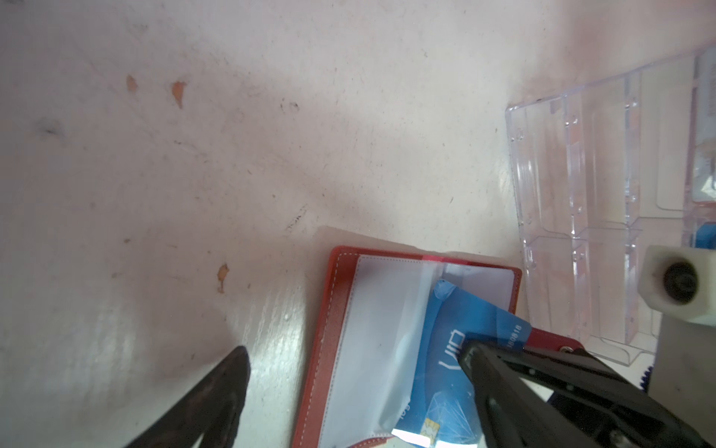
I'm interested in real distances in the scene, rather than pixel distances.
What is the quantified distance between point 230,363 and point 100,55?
3.87 inches

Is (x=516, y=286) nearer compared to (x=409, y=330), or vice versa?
(x=409, y=330)

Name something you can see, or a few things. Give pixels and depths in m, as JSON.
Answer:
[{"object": "card holder", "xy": [335, 310], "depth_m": 0.115}]

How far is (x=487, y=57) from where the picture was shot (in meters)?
0.154

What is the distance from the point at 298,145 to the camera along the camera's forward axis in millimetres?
106

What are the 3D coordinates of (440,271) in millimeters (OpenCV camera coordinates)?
(47, 28, 147)

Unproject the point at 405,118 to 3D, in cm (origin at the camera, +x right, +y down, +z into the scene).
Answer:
(2.3, -4.9, 12.9)

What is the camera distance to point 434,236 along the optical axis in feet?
0.487

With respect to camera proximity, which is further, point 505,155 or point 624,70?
point 624,70

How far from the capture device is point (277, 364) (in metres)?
0.113

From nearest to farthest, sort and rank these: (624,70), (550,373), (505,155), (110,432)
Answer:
1. (110,432)
2. (550,373)
3. (505,155)
4. (624,70)

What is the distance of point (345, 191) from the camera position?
4.67 inches

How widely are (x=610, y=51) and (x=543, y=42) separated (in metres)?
0.116

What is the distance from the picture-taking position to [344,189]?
0.387 feet

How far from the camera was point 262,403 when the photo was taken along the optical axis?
4.38 inches

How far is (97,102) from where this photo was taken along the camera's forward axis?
0.077 meters

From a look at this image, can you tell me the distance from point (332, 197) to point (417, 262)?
0.193 feet

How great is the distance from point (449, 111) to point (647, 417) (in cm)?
15.9
